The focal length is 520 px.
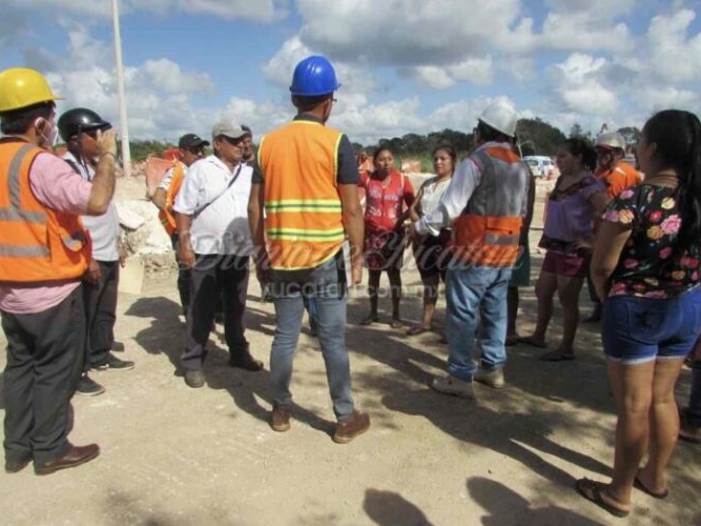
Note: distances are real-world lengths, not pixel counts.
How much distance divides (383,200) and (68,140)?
2869 mm

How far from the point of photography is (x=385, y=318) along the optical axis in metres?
5.85

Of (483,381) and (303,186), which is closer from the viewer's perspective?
(303,186)

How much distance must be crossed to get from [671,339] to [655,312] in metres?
0.17

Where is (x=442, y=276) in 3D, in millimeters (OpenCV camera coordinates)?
(937, 133, 5238)

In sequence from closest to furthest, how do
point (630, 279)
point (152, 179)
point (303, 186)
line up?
1. point (630, 279)
2. point (303, 186)
3. point (152, 179)

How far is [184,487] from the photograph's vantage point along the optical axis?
2.76 metres

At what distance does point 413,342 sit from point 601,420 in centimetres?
193

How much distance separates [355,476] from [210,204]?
2274mm

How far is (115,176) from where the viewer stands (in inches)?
108

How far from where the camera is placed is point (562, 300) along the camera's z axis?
4331 mm

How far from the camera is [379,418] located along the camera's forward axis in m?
3.53

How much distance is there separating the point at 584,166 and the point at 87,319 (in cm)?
409

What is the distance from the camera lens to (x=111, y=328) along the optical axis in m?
4.34

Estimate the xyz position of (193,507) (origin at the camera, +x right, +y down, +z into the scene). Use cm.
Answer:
(-79, 123, 260)

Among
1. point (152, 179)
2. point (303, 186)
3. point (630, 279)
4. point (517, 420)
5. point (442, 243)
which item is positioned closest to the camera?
point (630, 279)

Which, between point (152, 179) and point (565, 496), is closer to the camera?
point (565, 496)

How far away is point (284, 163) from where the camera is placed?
9.56ft

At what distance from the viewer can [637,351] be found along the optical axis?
237 cm

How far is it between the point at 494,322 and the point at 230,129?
2.53 meters

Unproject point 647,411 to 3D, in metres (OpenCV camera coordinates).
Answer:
(1.41, 0.71, 2.47)

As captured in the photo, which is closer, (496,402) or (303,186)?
(303,186)

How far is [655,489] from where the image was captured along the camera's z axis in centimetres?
269
